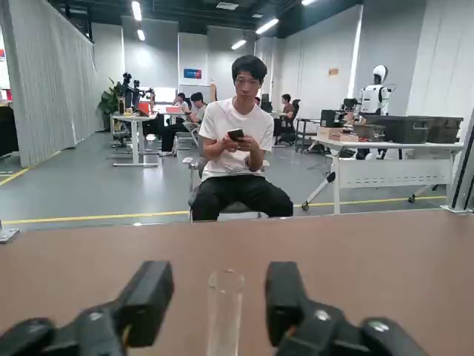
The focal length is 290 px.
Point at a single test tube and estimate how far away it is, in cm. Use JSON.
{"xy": [224, 304], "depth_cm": 14.1}
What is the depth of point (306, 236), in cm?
60.3
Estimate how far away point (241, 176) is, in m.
1.592
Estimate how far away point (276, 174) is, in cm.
424.0
